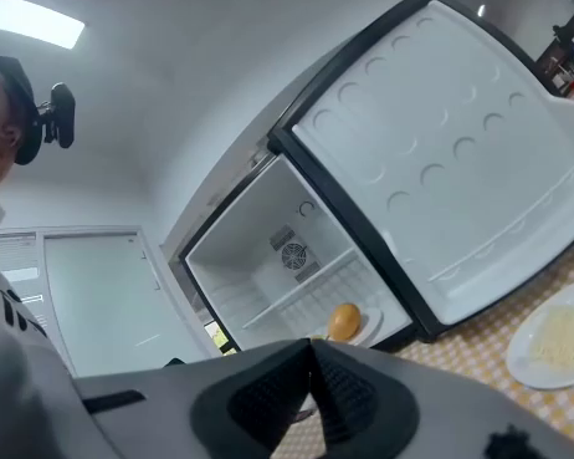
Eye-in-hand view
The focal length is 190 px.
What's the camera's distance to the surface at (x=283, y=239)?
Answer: About 59.6 cm.
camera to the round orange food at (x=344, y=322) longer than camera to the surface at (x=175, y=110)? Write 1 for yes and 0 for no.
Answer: 0
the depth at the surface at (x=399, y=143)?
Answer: About 22.1 cm.
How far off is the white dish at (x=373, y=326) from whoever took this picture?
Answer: About 33.9 cm.
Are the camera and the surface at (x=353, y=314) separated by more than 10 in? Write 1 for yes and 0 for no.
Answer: 1
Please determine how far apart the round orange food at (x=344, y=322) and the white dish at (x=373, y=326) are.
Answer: About 6.3 cm.
